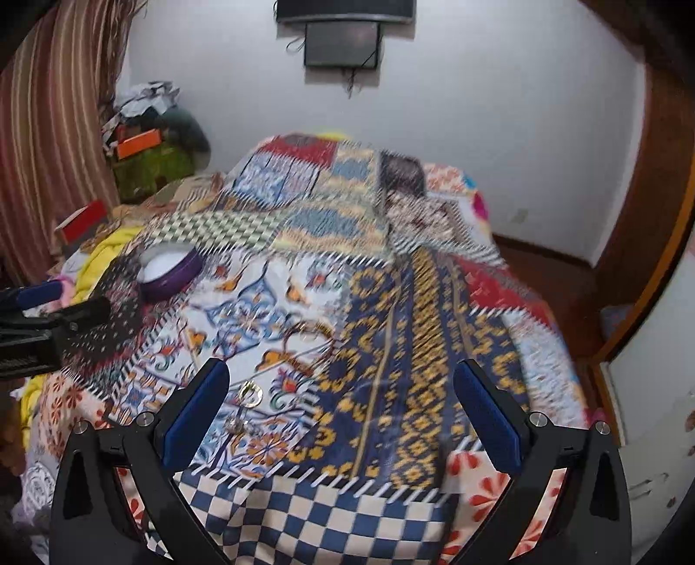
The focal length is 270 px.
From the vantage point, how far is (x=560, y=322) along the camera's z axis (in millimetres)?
1092

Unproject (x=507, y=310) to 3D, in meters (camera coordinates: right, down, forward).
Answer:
(0.184, 0.025, 0.249)

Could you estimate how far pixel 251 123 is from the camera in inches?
54.38

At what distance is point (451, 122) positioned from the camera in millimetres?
1185

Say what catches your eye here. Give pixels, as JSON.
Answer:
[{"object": "ring", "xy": [251, 393]}]

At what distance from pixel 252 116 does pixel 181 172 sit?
0.600 m

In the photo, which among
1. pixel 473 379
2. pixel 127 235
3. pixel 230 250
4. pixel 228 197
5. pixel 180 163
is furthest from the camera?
pixel 180 163

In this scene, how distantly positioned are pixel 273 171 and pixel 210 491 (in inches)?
28.47

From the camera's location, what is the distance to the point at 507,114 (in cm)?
104.8

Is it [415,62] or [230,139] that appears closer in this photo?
[415,62]

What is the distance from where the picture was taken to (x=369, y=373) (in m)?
0.180

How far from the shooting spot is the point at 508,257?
4.970 feet

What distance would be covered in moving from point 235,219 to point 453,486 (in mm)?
452

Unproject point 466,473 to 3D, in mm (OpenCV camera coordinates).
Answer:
(78, 113, 120)

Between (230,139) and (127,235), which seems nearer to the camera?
(127,235)

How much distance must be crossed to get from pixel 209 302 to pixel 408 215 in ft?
1.680

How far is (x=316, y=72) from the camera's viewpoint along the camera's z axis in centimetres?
113.2

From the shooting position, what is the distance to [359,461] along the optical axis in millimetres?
141
